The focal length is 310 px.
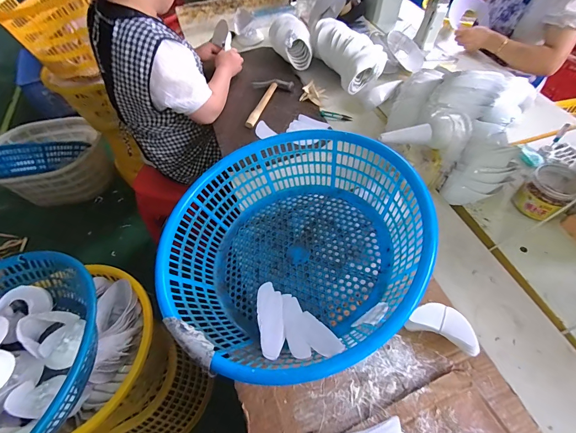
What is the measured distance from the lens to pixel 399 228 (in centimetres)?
61.3

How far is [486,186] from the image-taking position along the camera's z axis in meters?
0.762

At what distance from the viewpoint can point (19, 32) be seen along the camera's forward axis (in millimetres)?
1135

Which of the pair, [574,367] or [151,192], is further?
[151,192]

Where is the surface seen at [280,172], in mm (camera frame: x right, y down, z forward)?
(-19, -114, 786)

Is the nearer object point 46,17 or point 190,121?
point 190,121

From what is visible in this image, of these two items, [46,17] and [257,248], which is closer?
[257,248]

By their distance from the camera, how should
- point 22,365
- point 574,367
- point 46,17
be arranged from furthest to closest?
point 46,17, point 22,365, point 574,367

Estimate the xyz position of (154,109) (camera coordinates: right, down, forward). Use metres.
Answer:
(-0.395, -0.317, 0.910)

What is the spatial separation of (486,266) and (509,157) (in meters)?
0.279

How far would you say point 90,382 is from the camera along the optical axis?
76.2 centimetres

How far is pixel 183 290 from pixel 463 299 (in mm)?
572

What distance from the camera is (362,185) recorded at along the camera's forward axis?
714 mm

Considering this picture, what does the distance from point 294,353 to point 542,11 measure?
52.59 inches

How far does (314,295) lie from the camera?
2.026 feet

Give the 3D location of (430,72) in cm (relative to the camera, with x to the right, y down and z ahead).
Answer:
(42.2, -42.6, 90.9)

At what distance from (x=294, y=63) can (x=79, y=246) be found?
146.4 cm

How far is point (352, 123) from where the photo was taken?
3.171ft

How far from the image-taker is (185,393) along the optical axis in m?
1.078

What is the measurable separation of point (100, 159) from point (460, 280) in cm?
179.2

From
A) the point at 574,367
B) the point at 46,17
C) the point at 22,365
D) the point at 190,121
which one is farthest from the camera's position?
the point at 46,17

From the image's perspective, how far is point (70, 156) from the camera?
1600 millimetres

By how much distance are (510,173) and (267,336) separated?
690mm
